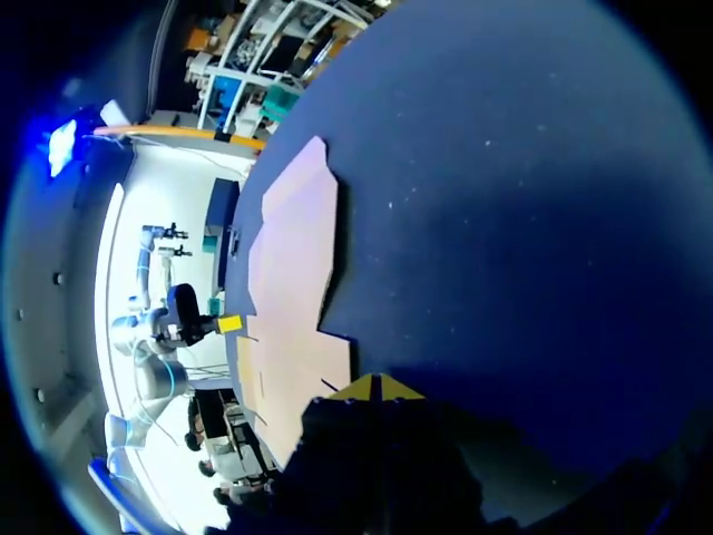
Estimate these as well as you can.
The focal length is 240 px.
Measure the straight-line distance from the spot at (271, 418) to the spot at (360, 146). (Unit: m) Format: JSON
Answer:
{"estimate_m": 0.342}
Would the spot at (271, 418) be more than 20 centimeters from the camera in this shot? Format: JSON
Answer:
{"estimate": true}
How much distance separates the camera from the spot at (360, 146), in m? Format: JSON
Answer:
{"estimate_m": 0.148}
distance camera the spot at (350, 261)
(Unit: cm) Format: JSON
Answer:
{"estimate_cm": 14.4}
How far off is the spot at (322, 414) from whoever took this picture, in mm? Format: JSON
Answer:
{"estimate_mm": 69}
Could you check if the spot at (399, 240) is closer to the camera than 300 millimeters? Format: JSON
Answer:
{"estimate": true}
